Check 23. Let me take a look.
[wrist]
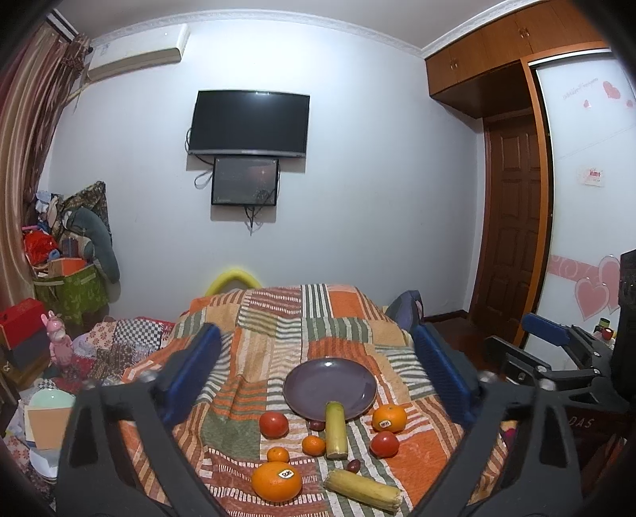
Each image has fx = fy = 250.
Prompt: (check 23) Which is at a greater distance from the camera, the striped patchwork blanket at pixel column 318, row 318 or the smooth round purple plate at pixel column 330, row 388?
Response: The striped patchwork blanket.

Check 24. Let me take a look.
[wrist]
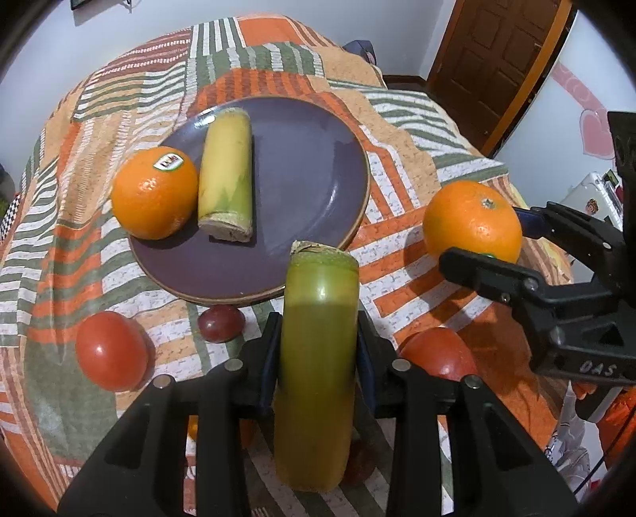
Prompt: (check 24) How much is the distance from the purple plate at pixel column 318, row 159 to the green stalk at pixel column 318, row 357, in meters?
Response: About 0.14 m.

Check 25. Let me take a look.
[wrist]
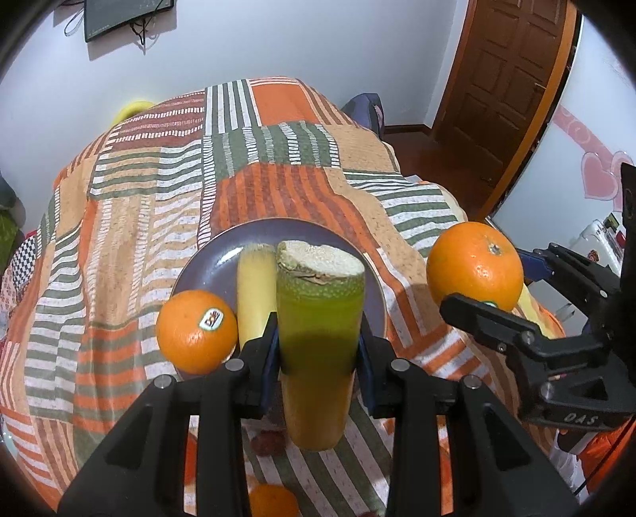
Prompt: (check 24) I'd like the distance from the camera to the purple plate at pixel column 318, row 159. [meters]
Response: About 0.18 m.

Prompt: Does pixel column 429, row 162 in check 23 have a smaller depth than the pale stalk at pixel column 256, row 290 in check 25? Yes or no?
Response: No.

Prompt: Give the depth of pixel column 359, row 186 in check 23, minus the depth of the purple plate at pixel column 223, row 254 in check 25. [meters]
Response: 1.38 m.

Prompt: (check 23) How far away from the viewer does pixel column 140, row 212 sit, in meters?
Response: About 1.24 m.

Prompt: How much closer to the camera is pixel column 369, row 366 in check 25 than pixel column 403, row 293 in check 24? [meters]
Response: 0.07 m.

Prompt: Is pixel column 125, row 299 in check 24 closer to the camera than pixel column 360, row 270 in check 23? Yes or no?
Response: Yes.

